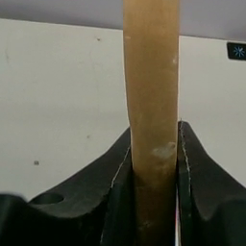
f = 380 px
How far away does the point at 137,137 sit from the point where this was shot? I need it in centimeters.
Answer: ~9.5 centimeters.
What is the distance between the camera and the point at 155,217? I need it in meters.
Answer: ~0.102 meters.
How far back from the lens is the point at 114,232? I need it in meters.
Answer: ~0.080 meters.
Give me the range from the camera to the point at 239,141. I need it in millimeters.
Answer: ~541 millimeters.
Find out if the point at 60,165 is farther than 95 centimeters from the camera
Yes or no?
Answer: No.
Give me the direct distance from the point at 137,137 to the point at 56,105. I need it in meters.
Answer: ~0.458 meters.
